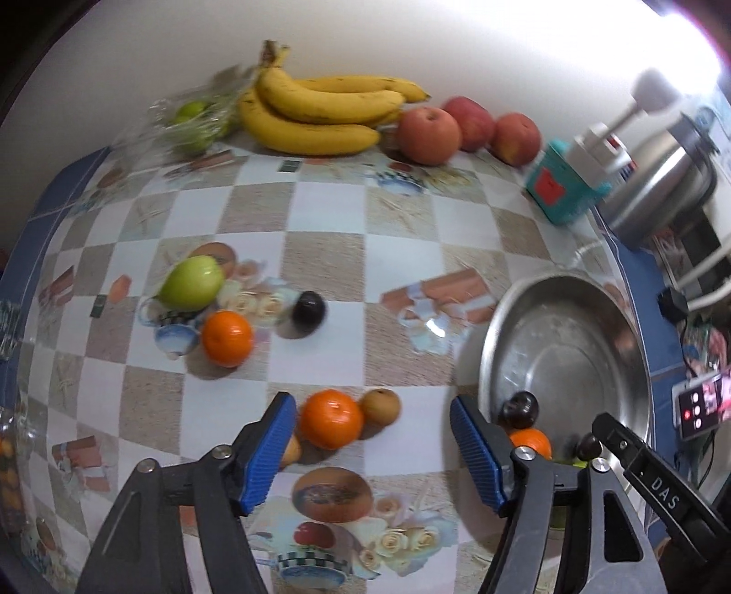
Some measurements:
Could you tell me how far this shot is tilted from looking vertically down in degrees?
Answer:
around 26 deg
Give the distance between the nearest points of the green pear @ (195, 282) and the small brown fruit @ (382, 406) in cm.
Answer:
around 12.4 cm
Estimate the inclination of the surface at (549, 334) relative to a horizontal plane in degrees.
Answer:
around 3 deg
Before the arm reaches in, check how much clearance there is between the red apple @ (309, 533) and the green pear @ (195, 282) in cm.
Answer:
around 16.3 cm
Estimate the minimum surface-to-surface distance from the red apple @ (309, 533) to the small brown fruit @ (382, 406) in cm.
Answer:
around 8.0 cm
